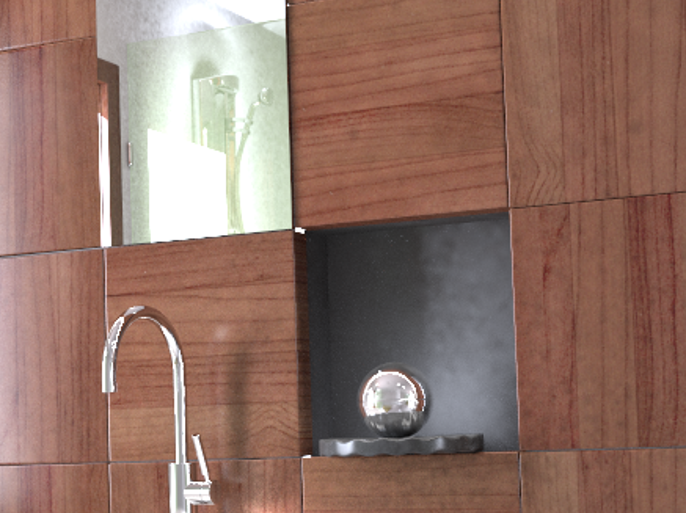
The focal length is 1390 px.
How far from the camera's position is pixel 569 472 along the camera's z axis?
5.75 feet

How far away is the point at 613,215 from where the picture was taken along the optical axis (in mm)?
1763

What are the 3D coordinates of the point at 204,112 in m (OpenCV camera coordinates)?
(-0.20, -0.21, 2.03)

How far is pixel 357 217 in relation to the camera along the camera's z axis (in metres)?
1.92

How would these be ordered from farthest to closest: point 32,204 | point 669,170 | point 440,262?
1. point 32,204
2. point 440,262
3. point 669,170

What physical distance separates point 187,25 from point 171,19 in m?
0.03

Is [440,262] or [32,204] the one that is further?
[32,204]

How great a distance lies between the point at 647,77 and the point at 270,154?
54cm

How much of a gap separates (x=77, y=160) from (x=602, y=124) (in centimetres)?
80

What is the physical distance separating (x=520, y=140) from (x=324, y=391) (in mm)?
472

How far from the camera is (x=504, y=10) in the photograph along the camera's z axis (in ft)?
6.08

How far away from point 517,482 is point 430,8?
0.65 metres

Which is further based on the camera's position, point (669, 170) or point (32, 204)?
point (32, 204)

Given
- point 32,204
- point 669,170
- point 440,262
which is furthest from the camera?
point 32,204

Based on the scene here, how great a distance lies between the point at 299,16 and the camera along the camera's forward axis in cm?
198

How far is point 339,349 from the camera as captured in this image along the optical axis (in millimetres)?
2036

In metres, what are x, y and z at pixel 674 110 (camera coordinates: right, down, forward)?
(0.42, -0.18, 1.74)

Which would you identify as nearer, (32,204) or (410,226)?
(410,226)

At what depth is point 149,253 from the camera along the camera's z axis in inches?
80.8

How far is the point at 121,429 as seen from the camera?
2.05 metres

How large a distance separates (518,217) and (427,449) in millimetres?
326

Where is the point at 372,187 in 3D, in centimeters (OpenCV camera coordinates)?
(4, -9, 191)

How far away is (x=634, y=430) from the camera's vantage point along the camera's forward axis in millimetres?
1723
